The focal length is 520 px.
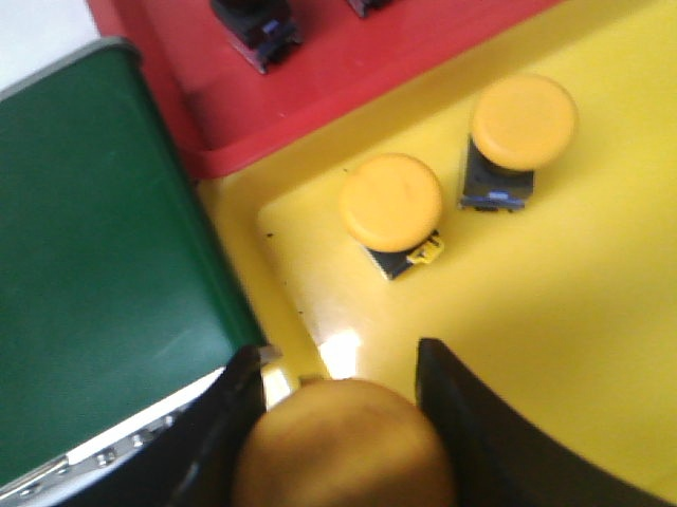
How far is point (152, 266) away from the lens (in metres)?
0.204

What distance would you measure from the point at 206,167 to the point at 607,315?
0.648ft

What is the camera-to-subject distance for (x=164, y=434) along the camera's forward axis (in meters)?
0.079

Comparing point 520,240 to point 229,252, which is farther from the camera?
point 520,240

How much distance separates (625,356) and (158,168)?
8.62 inches

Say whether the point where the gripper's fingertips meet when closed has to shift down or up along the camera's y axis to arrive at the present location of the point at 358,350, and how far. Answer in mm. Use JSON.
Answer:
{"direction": "down", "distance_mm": 21}

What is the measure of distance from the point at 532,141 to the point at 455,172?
0.078m

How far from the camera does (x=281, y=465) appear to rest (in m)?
0.086

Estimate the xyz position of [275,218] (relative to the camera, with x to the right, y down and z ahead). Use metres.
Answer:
(-0.031, -0.012, 0.271)

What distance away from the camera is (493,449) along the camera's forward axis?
7.2 cm

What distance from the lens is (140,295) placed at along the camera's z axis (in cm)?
20.2

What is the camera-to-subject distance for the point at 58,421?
0.194m

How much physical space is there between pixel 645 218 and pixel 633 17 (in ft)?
0.362

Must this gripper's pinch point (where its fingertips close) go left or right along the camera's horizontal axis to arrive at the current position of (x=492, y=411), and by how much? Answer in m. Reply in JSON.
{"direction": "right", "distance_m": 0.022}

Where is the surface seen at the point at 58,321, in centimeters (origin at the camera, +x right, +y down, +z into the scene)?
(-10.7, 3.1, 20.3)

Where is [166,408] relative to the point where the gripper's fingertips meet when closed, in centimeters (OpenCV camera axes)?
(-6.4, 2.9, 7.3)

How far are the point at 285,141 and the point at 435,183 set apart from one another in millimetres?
88

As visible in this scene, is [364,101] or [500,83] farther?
[364,101]

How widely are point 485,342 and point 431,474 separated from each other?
0.551 feet

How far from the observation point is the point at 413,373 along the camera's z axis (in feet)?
0.811

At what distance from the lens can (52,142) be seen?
22.1 cm

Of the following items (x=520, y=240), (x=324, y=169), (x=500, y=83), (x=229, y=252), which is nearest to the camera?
(x=500, y=83)

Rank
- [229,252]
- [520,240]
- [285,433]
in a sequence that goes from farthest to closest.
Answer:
[520,240], [229,252], [285,433]

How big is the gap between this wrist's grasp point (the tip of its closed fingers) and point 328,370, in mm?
139

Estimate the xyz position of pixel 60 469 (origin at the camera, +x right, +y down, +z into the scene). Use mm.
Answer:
(-102, 85, 195)

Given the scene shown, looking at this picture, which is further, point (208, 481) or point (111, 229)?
point (111, 229)

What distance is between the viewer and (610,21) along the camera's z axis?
274mm
